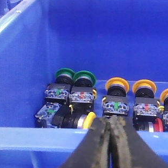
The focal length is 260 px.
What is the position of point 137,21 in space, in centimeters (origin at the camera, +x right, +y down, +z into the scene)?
(8.6, -10.1, 41.1)

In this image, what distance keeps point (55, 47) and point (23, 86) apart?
0.446 feet

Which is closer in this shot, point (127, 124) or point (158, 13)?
point (127, 124)

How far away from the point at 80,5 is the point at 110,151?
0.329 m

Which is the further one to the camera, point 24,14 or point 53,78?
point 53,78

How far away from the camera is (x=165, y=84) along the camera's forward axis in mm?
461

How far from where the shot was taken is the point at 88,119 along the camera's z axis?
352 mm

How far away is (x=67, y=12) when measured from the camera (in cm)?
41.8

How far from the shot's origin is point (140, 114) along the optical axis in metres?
0.357

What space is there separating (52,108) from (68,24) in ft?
0.471

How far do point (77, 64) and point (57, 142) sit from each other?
334mm

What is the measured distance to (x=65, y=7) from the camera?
0.414 meters

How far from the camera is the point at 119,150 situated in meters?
0.096

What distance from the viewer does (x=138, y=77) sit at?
18.38 inches

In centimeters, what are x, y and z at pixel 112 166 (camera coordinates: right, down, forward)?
(1.3, 3.7, 11.8)

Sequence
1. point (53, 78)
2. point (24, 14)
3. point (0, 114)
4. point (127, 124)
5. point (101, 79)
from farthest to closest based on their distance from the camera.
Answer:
point (101, 79) > point (53, 78) > point (24, 14) > point (0, 114) > point (127, 124)

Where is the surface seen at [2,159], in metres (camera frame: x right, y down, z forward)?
(-0.044, 0.041, 0.150)

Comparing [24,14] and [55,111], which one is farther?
[55,111]

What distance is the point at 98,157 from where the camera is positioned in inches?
3.52

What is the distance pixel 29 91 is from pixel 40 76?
0.050 metres

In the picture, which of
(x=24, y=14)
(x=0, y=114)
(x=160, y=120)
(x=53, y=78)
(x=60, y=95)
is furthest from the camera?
(x=53, y=78)

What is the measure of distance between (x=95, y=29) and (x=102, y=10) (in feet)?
0.109

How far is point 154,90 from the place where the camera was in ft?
1.368
